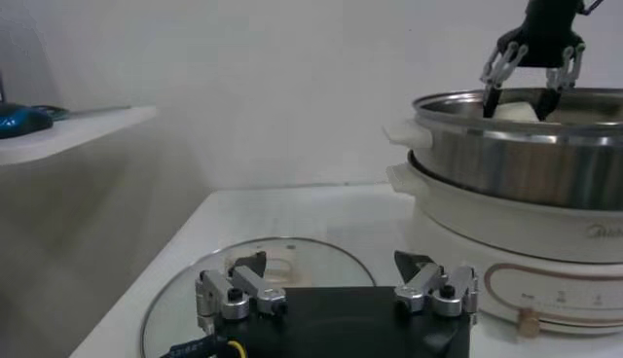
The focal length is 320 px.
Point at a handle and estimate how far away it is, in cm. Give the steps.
Pixel: (405, 133)
Edges: (384, 134), (431, 134)
Apparent size = 431 - 384 = 47 px
Physical size ~ 5.3 cm
Depth = focal length * physical size / apparent size = 320 * 5.3 / 47 = 36.1 cm
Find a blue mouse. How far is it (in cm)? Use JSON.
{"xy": [24, 120], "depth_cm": 39.5}
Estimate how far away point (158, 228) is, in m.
0.80
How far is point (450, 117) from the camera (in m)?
0.32
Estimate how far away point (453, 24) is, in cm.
62.9
